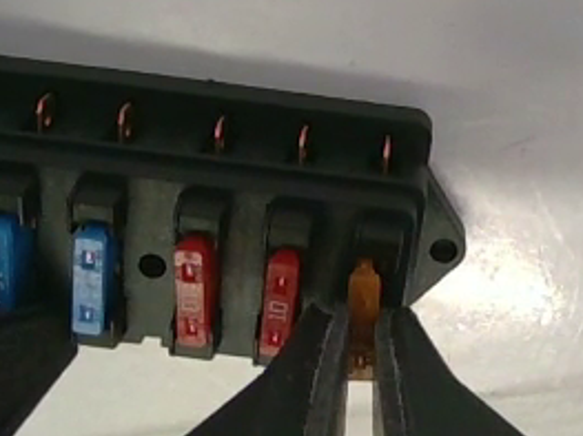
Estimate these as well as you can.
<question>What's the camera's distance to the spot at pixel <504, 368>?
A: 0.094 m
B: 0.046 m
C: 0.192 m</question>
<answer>C</answer>
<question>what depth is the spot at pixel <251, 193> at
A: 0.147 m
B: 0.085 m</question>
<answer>A</answer>
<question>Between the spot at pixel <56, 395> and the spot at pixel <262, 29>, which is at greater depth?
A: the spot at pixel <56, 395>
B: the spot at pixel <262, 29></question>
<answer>A</answer>
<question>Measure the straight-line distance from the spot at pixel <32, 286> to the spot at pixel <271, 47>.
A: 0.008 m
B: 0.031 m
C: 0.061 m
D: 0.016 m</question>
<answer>C</answer>
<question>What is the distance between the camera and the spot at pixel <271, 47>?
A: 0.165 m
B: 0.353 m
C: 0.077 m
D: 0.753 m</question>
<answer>A</answer>
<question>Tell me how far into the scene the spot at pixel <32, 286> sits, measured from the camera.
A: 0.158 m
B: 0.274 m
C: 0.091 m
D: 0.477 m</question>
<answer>A</answer>
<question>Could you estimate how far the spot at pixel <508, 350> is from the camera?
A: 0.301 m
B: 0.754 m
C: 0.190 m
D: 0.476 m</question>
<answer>C</answer>
